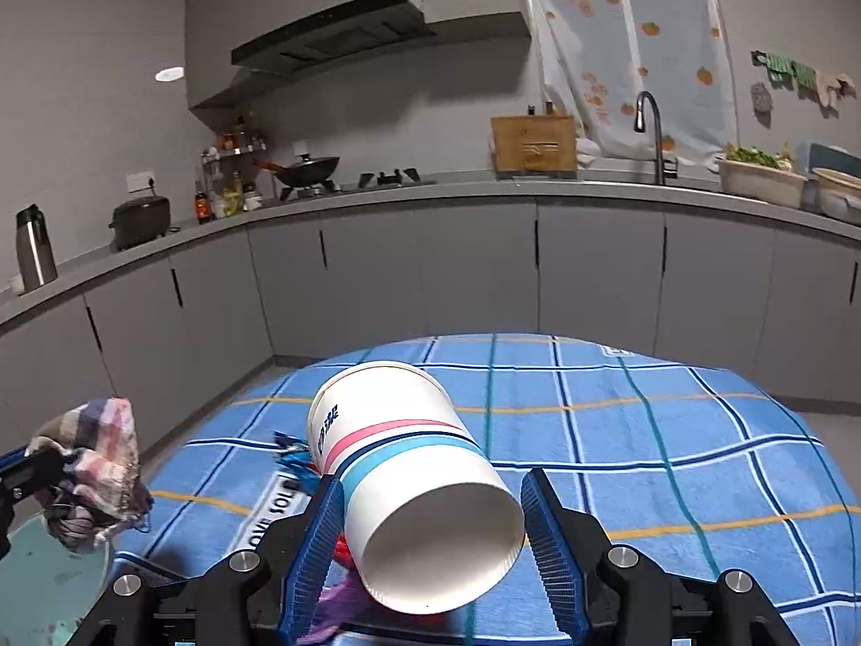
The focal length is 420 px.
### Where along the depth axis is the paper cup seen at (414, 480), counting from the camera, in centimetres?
10.5 centimetres

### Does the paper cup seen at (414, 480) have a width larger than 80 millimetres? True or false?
false

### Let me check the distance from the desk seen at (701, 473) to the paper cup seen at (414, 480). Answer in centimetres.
28.7 centimetres

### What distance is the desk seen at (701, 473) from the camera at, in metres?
0.276 metres

